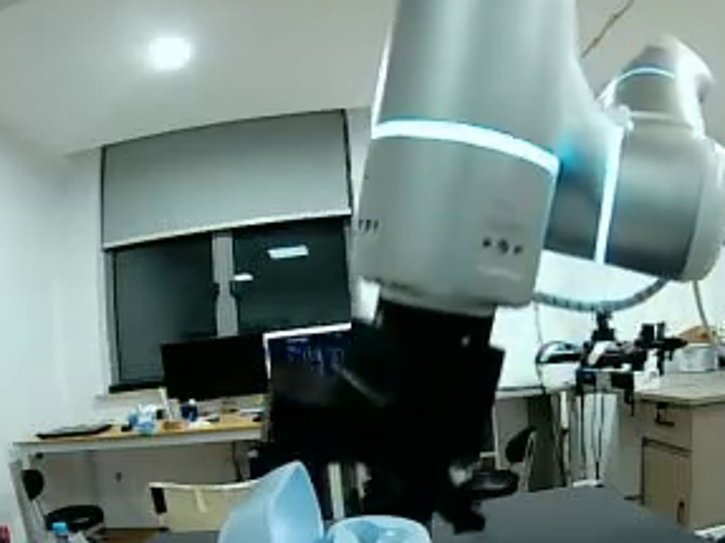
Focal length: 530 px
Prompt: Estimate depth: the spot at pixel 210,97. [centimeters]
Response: In this image, the depth of the spot at pixel 210,97 is roughly 278.6cm.

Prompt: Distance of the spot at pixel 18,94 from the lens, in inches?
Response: The spot at pixel 18,94 appears at a camera distance of 86.4in.

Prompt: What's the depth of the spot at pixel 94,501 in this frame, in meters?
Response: The range from the camera to the spot at pixel 94,501 is 2.664m.

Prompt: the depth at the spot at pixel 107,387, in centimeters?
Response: The estimated depth of the spot at pixel 107,387 from the camera is 291.9cm.

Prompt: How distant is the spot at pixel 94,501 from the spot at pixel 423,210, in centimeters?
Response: The real-world distance between the spot at pixel 423,210 and the spot at pixel 94,501 is approximately 321.8cm.

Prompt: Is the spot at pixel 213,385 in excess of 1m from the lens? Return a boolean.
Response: true

